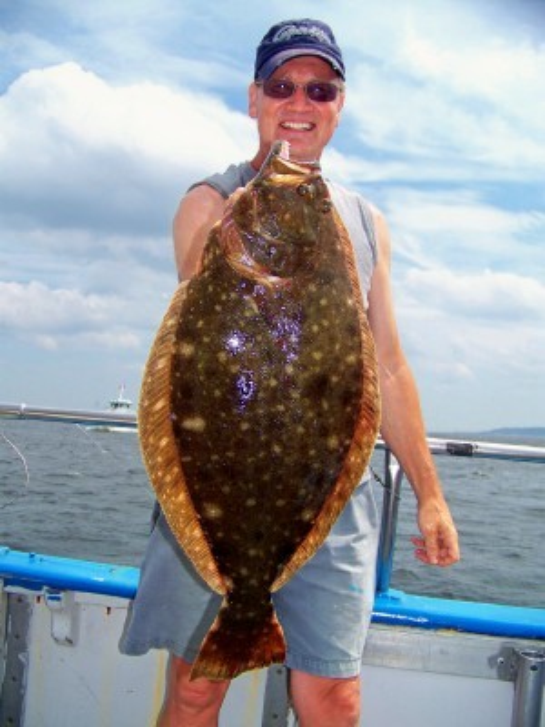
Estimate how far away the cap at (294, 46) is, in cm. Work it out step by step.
Endpoints: (254, 63), (344, 63)
Actual span ≈ 17.0 cm
Span in the image = 344 − 254 = 90 px
Focal length ≈ 750 px
Distance = focal length × actual span / span in the image = 750 × 17.0 / 90 = 141.7 cm
